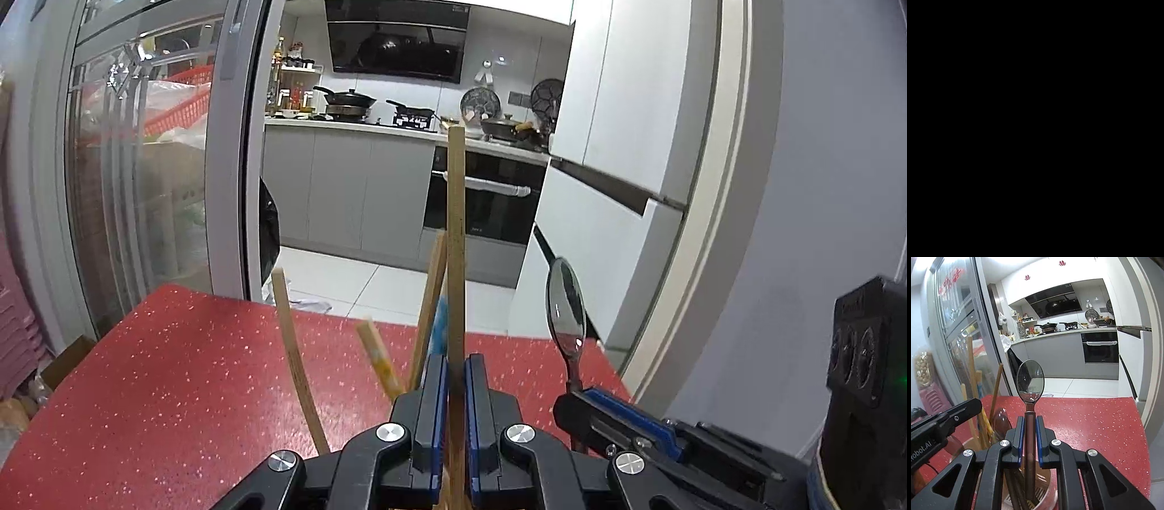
What's the distance from my viewpoint to the point at (x=1055, y=310), in m? Format: JSON
=> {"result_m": 1.98}
I'd like to know which is nearer the camera: the metal spoon at (x=1030, y=381) or the point at (x=1015, y=319). Format: JSON
=> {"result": "metal spoon at (x=1030, y=381)"}
The point at (x=926, y=365) or the point at (x=1030, y=309), farther from camera? Format: JSON
=> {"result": "point at (x=1030, y=309)"}
Which one is farther, camera-wise: the point at (x=943, y=312) or the point at (x=956, y=399)? Format: JSON
=> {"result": "point at (x=956, y=399)"}
what is distance of the point at (x=1088, y=391) to the camera
(Unit: m) Format: JSON
=> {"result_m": 1.51}
What's the distance between the point at (x=1030, y=309) and the metal spoon at (x=1030, y=381), in m? Format: JSON
=> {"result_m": 2.60}
Roughly how far is the point at (x=956, y=399) from the point at (x=1055, y=310) in the actual scene, in m? Format: JSON
=> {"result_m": 2.19}
